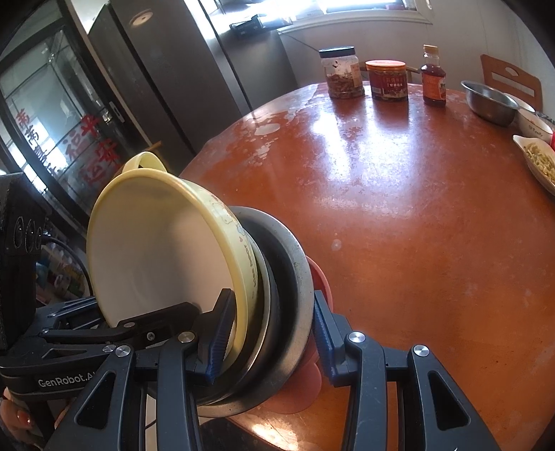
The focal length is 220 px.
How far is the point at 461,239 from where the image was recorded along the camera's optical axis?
0.17 meters

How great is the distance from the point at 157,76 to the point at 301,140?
1019 millimetres

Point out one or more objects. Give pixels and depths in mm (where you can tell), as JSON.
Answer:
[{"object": "clear jar", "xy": [341, 72]}, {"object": "small white bowl", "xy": [533, 123]}, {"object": "grey bowl", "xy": [294, 279], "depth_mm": 113}, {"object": "red-lidded jar", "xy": [387, 80], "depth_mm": 374}, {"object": "sauce bottle", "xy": [434, 76]}, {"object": "steel bowl", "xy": [489, 101]}]

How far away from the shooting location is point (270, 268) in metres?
0.12

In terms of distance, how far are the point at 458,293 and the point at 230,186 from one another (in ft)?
1.12

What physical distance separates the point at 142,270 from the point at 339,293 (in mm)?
161

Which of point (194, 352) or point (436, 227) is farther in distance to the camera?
point (436, 227)

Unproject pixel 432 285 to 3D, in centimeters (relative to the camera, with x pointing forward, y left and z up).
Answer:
(15.6, -14.0, -5.1)

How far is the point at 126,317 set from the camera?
0.11 metres

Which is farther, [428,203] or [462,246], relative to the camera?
[428,203]

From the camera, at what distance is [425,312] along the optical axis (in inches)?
5.66

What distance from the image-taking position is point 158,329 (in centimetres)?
10.2

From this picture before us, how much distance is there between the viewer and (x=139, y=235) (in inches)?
4.79

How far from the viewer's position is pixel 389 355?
6.6 cm

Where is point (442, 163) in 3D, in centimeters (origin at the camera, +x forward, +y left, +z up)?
(24.2, -23.9, 9.3)

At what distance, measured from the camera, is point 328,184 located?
11.09 inches

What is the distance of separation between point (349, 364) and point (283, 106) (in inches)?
24.36

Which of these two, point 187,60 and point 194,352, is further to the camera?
point 187,60
